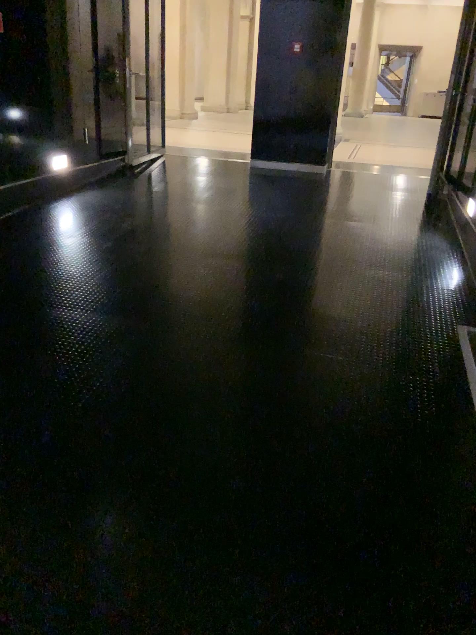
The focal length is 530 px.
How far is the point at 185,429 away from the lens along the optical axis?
226cm

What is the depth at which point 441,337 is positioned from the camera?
306 cm

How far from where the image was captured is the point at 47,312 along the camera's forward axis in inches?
124

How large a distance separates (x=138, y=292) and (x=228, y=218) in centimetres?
180

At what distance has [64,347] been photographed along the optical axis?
282cm

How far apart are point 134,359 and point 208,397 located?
0.49 metres

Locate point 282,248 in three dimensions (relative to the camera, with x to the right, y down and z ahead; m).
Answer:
(0.37, -0.51, 4.28)

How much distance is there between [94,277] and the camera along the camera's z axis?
3.68 metres

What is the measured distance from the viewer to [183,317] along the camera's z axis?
317 centimetres

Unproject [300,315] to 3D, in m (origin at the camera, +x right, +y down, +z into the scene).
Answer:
(0.39, 0.03, 3.27)

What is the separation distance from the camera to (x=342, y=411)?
2.42 m

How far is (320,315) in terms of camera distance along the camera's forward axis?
3.28 metres

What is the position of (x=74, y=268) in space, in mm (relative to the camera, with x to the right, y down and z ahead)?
(-1182, -310, 3832)

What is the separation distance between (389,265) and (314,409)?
196 centimetres

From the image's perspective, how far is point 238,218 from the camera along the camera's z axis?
197 inches
